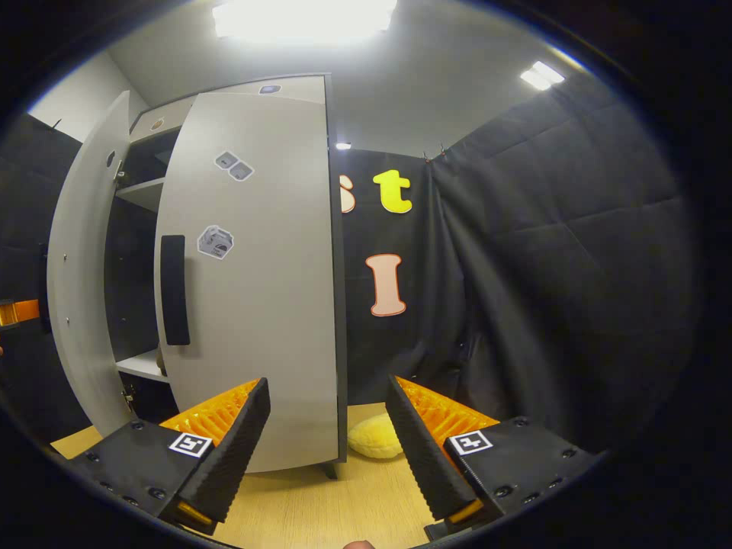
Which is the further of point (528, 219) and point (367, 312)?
point (367, 312)

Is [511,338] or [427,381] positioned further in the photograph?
[427,381]

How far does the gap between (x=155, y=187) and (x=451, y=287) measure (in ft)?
3.852

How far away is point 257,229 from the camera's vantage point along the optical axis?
0.918ft

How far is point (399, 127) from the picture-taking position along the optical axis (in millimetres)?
1290

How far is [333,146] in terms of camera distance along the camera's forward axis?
0.354 metres

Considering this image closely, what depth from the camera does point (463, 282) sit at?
1.103 meters

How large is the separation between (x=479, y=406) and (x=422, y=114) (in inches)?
77.10

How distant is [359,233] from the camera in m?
1.155

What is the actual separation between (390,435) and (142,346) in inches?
27.23

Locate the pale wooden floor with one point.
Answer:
(325,503)

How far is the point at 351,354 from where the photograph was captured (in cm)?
107.8

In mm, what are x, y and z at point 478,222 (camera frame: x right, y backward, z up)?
(498, -964, 256)

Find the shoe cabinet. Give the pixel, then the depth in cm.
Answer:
(249, 274), 27.1 cm

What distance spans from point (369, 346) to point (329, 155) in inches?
37.86

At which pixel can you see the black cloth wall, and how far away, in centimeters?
(524,267), 75.0 centimeters

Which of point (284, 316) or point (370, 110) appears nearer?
point (284, 316)

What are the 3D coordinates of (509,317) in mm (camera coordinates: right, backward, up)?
(564, -811, -179)

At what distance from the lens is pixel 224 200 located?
0.254 meters

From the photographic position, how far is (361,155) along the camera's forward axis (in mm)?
1218
